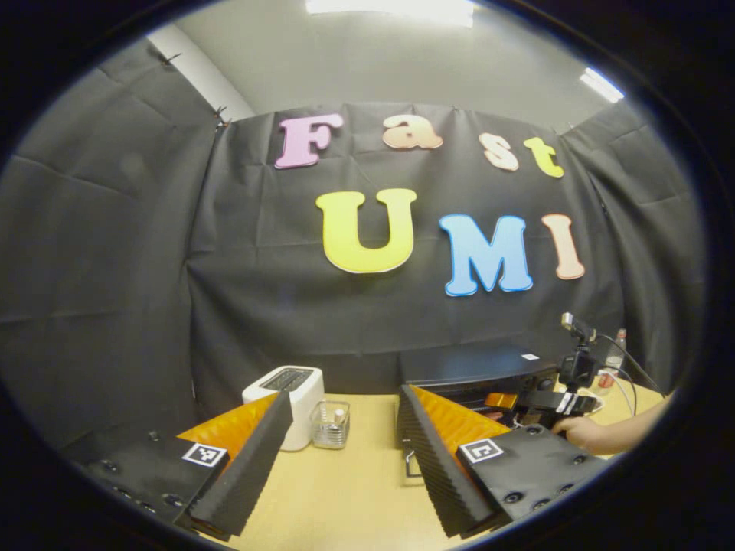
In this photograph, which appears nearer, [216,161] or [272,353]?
[272,353]

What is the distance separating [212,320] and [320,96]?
2560mm

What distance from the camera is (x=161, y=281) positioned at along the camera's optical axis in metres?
0.58

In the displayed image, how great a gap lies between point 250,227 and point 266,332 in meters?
0.44

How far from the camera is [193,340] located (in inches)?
27.83

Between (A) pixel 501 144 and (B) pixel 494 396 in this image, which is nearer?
(B) pixel 494 396

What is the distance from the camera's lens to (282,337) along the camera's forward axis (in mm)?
747

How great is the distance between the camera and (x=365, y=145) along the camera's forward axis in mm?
910

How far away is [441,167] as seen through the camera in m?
0.88

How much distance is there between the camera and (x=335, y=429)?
426 mm

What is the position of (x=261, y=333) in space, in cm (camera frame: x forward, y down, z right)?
(74.4, 22.2, -35.2)

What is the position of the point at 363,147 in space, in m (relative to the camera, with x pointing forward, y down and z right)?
(0.908, -0.616, -0.002)

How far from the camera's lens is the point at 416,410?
0.357 ft

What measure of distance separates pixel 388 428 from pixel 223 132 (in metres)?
1.57

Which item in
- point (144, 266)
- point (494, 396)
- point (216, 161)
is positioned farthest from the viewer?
point (216, 161)

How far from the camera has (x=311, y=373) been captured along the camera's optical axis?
1.782 feet

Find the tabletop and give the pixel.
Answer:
(346, 490)

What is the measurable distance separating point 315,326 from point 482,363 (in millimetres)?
519
